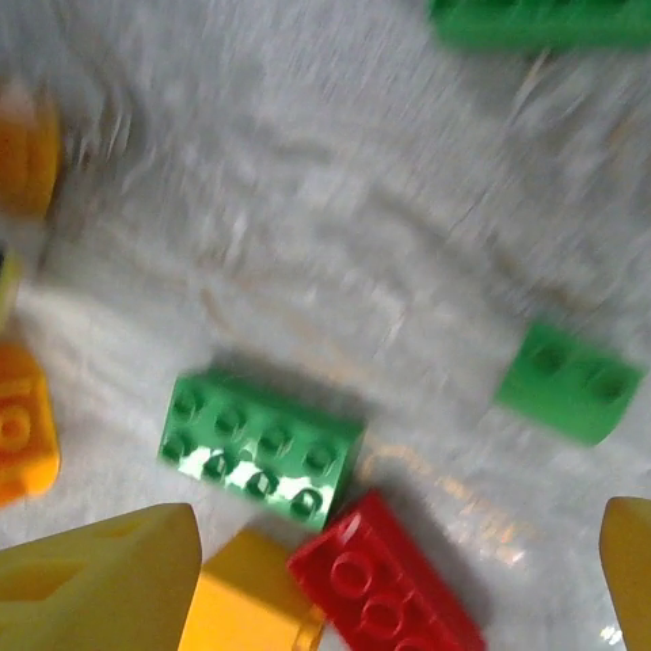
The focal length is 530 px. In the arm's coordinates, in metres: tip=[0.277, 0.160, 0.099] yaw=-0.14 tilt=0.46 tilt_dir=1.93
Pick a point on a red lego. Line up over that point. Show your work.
Red lego: pixel (364, 573)
Where the gripper would land: (457, 421)
Error right in the image: about -0.028 m
Error up in the image: about -0.045 m
Image right, in the arm's axes = (cos(yaw), sin(yaw)) = (cos(-0.14), sin(-0.14)) = (0.990, -0.140)
Image up, in the arm's axes = (-sin(yaw), cos(yaw)) = (0.140, 0.990)
Move = error right * image right + error up * image up = -0.028 * (0.990, -0.140) + (-0.045) * (0.140, 0.990) = (-0.034, -0.041) m
New position = tip + move = (0.277, 0.160) + (-0.034, -0.041) = (0.243, 0.119) m
Distance to move = sqrt((-0.034)^2 + (-0.041)^2) = 0.053 m
Lined up before moving (within 0.02 m)? 0.053 >= 0.02, so no
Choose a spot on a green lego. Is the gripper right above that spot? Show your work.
Green lego: pixel (280, 453)
Where the gripper would land: (457, 421)
Error right in the image: about -0.054 m
Error up in the image: about -0.008 m
Image right, in the arm's axes = (cos(yaw), sin(yaw)) = (cos(-0.14), sin(-0.14)) = (0.990, -0.140)
Image up, in the arm's axes = (-sin(yaw), cos(yaw)) = (0.140, 0.990)
Move = error right * image right + error up * image up = -0.054 * (0.990, -0.140) + (-0.008) * (0.140, 0.990) = (-0.055, 0.000) m
New position = tip + move = (0.277, 0.160) + (-0.055, 0.000) = (0.222, 0.160) m
Distance to move = sqrt((-0.055)^2 + 0.000^2) = 0.055 m
Lined up (within 0.02 m)? 0.055 >= 0.02, so no
